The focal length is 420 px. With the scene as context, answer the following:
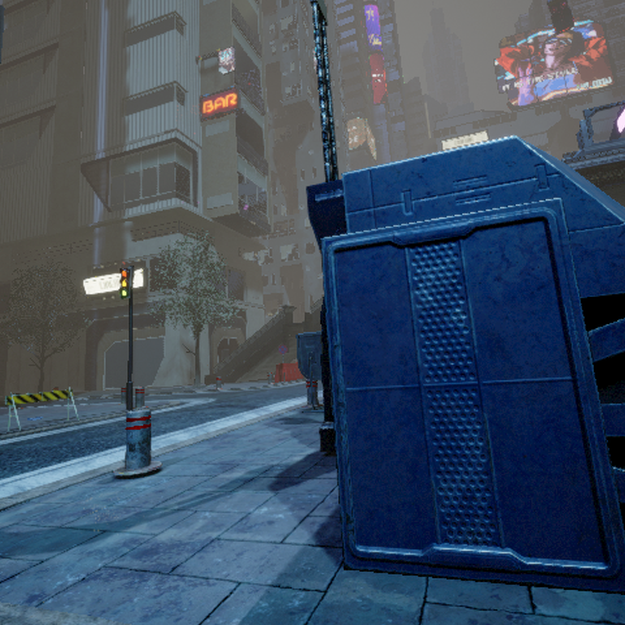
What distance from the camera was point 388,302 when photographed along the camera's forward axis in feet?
6.91

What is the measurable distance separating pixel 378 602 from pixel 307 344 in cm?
632

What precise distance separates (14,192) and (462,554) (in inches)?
1688

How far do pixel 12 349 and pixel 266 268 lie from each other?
81.8ft

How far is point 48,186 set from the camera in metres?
33.3

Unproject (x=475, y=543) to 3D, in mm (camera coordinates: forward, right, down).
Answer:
(1892, 719, 1003)

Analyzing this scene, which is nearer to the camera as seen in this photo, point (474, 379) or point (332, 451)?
point (474, 379)

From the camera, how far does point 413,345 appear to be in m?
2.05

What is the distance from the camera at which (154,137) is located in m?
29.9

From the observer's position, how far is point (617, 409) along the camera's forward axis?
1.75 meters

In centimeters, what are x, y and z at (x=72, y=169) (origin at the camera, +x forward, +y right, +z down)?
(3253, -1883, -1131)

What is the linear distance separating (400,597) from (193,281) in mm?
22848

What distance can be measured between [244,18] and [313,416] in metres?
39.8

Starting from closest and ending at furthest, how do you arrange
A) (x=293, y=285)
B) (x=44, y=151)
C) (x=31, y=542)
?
(x=31, y=542), (x=44, y=151), (x=293, y=285)

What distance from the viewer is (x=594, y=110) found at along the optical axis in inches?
748

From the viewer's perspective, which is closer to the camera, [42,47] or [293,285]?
[42,47]

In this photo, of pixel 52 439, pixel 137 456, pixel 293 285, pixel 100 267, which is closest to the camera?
pixel 137 456

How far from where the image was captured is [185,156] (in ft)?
102

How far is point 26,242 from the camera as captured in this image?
3362 centimetres

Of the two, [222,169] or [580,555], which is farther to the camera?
[222,169]

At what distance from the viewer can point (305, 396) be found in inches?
481

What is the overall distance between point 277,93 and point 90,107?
24.8 m

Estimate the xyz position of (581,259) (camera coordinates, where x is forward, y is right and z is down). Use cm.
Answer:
(182, 121, -24)
